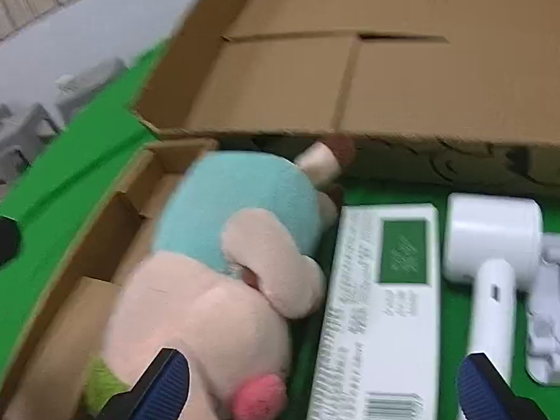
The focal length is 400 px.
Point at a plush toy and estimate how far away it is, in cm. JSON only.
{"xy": [219, 286], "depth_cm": 17.9}
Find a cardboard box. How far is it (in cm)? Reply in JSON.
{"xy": [471, 52], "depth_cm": 35.1}
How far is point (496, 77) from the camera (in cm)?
33.4
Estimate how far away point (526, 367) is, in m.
0.201
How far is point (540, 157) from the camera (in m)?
0.230
